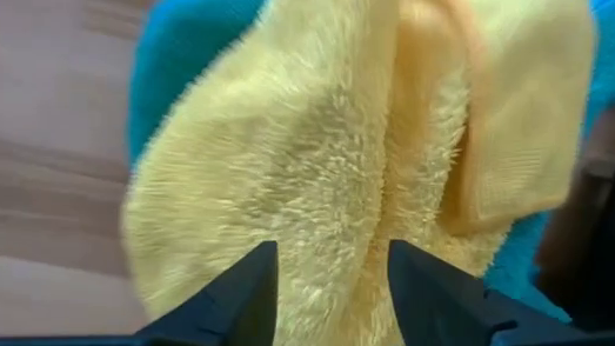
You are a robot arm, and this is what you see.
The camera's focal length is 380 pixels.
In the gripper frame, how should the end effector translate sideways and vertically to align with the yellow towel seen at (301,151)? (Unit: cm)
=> left by 1.1, up by 2.5
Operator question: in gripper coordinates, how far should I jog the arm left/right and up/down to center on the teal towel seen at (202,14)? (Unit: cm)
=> left by 4.6, up by 6.7
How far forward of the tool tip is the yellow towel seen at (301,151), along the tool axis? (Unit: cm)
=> 2.3
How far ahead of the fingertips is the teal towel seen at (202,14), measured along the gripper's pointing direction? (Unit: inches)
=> 2.2
